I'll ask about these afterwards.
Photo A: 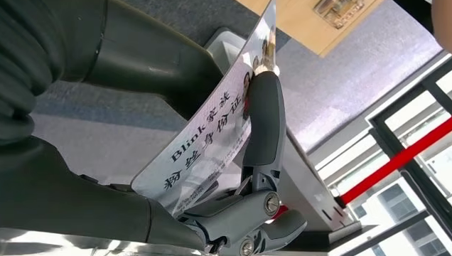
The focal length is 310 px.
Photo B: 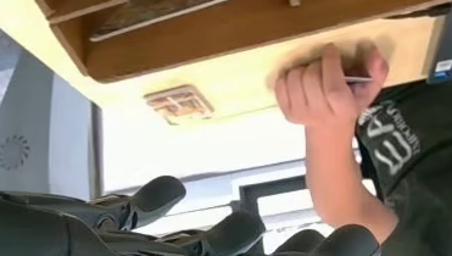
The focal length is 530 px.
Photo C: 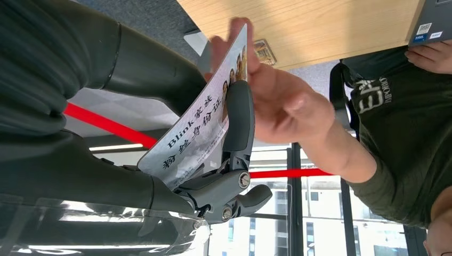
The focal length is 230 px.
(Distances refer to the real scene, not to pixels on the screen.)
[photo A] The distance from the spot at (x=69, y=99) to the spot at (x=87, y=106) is 0.3 ft.
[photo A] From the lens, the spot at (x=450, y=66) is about 9.4 ft away.
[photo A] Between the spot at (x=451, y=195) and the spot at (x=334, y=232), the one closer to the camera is the spot at (x=334, y=232).
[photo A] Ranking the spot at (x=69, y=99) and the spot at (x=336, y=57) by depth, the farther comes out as the spot at (x=336, y=57).
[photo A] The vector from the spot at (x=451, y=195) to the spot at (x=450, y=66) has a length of 4.1 ft.
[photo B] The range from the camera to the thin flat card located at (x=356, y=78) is 1.8 ft.
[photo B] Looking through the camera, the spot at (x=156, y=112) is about 2.0 ft away.
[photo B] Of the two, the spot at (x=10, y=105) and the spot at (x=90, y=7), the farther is the spot at (x=10, y=105).
